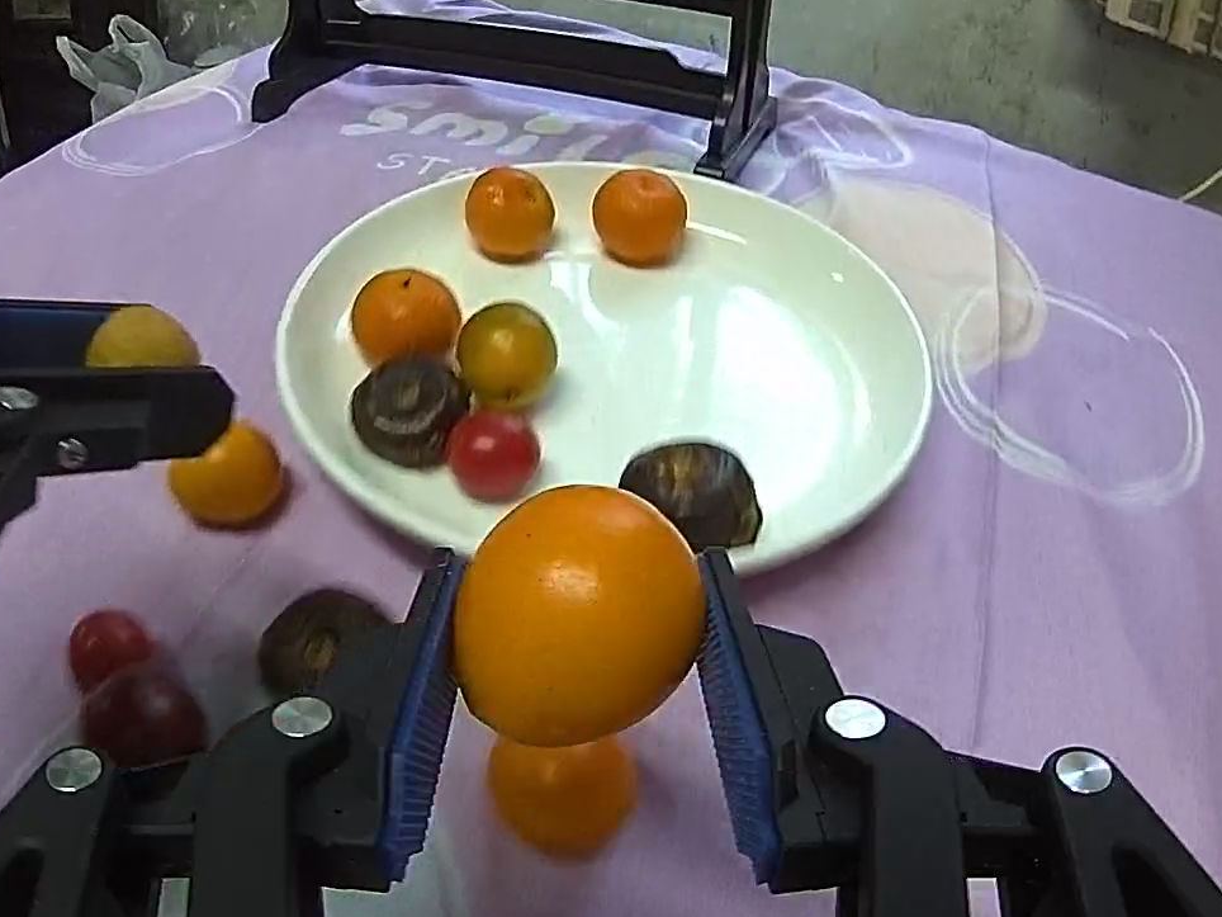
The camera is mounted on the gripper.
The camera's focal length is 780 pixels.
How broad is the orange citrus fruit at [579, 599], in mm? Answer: 35
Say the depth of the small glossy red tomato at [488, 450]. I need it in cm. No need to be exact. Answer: 25
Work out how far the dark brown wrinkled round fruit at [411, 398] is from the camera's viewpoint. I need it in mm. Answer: 267
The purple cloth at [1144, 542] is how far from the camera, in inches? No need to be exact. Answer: 10
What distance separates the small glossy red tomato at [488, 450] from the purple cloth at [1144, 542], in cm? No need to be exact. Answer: 26
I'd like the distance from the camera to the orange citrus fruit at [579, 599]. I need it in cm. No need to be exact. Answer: 10
